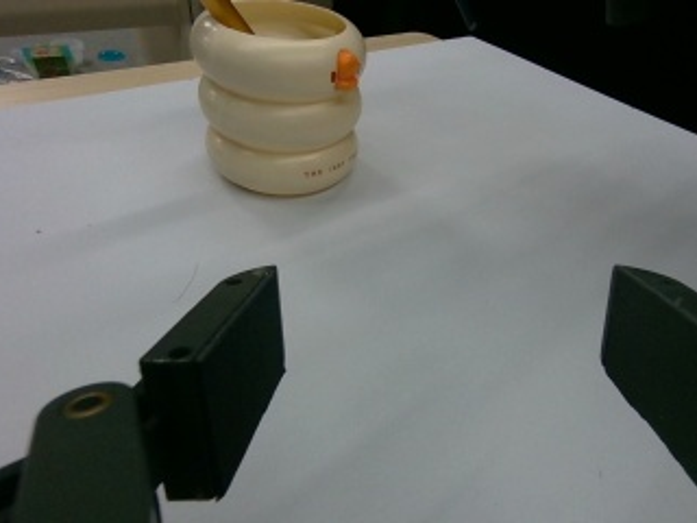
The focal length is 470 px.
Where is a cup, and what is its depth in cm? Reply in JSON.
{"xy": [275, 99], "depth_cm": 26.6}
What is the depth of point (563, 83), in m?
0.571
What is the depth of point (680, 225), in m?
0.364
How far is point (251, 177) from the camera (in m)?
0.299
